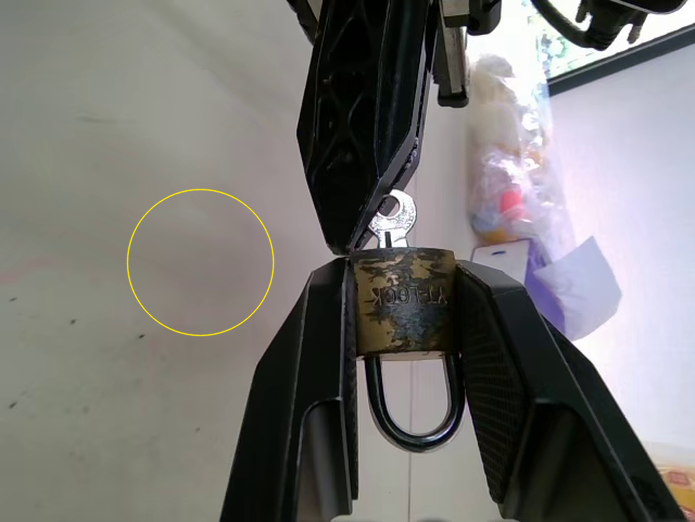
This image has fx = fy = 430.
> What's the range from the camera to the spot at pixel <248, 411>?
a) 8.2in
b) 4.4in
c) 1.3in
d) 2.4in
d
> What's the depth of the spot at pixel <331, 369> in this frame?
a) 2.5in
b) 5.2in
a
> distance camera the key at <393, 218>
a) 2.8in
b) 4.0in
b
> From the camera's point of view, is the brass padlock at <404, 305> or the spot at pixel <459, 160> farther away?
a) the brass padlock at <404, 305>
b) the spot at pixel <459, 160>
b
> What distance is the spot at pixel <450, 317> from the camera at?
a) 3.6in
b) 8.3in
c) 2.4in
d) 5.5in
a
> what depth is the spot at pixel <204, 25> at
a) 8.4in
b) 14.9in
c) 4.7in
a
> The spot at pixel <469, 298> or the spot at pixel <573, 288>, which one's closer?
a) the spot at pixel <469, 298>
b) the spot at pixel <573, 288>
a
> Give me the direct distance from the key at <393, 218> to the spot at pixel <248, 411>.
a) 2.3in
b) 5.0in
a
